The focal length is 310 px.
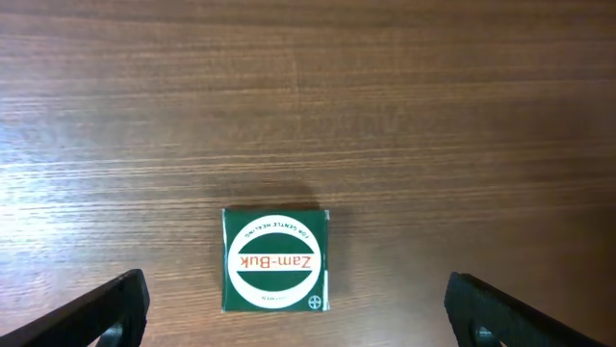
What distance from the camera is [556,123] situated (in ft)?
0.792

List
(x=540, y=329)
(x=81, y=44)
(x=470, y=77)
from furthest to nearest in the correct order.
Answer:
(x=470, y=77) > (x=81, y=44) > (x=540, y=329)

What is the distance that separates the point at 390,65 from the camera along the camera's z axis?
0.752ft

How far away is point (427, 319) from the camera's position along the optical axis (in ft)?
0.737

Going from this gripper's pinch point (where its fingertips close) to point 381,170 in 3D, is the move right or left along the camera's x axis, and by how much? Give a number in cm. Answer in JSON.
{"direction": "right", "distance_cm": 5.5}

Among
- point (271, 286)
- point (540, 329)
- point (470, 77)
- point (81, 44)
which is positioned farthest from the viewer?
point (470, 77)

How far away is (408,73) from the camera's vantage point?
23.0 cm

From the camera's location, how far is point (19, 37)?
20.3cm

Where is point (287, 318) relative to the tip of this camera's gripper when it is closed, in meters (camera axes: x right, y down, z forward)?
(-0.012, 0.066, 0.119)

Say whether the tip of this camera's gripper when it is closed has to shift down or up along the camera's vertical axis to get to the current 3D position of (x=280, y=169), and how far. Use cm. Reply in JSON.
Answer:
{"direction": "up", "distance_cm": 3.7}

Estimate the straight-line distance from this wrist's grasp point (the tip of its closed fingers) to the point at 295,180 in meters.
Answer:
0.127

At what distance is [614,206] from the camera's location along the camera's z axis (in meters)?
0.244

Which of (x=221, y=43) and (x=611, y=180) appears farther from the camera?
(x=611, y=180)

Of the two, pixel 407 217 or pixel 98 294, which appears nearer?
pixel 98 294

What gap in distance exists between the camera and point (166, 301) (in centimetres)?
20.7

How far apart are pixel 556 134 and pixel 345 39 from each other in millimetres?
181

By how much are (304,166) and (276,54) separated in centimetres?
8.2

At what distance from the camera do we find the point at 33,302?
0.649 ft

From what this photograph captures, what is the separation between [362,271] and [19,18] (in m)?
0.285

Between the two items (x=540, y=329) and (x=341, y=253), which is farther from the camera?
(x=341, y=253)

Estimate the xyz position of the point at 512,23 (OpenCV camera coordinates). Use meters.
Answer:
(0.162, -0.116, 0.241)

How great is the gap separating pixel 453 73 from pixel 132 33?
0.761 ft

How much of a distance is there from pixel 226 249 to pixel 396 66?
6.84 inches

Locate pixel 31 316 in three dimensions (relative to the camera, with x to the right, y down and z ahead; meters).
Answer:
(-0.175, 0.092, 0.198)

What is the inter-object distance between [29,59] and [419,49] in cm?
26.8

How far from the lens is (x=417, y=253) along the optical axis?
226 mm

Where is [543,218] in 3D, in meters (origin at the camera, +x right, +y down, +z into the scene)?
(0.183, 0.035, 0.237)
